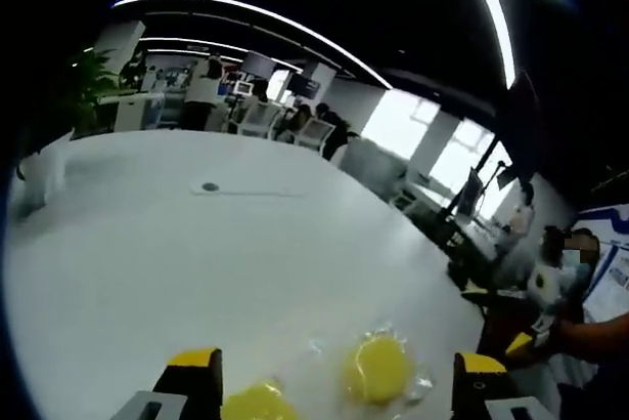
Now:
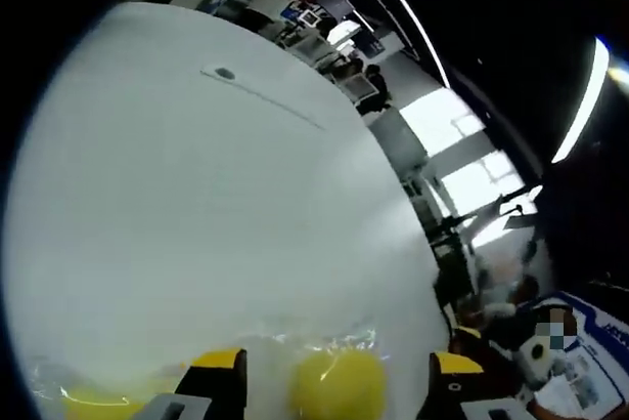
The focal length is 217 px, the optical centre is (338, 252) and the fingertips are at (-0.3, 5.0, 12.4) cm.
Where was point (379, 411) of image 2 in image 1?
[411, 381]
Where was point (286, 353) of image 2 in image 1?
[325, 357]
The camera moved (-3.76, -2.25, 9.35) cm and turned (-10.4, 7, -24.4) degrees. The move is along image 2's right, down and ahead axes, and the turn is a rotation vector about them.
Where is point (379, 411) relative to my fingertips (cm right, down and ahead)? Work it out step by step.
In image 1: (411, 381)
Lens distortion: too large to triangulate
Depth ≈ 14.3 cm
Right of the camera ≈ 3.4 cm
Down from the camera ≈ 13.2 cm
From the fingertips = (right, down, depth) - fingertips = (3.4, 13.2, 14.3) - (-0.3, 5.0, 12.4) = (3.7, 8.2, 1.9) cm
Would closing now pinch that exact spot? no
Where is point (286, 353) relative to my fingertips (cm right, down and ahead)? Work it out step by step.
In image 1: (325, 357)
Lens distortion: small
Without the rotation = (325, 357) rotated by (10.4, -7, 24.4) degrees = (268, 296)
Shift in y = 296 - 353 = -57 px
Pixels from centre = 296 - 252 = 44 px
Depth = (focal length × move down - pixels from centre × move ahead) / shift = (217 × (-2.25) - 44 × 9.35) / (-57) = (-488.25 - 411.4) / (-57) = -899.65 / (-57) = 15.8 cm
Right of the camera ≈ -4.2 cm
Down from the camera ≈ 8.2 cm
From the fingertips = (right, down, depth) - fingertips = (-4.2, 8.2, 15.8) - (-0.3, 5.0, 12.4) = (-3.9, 3.2, 3.4) cm
Would closing now pinch that exact spot? no
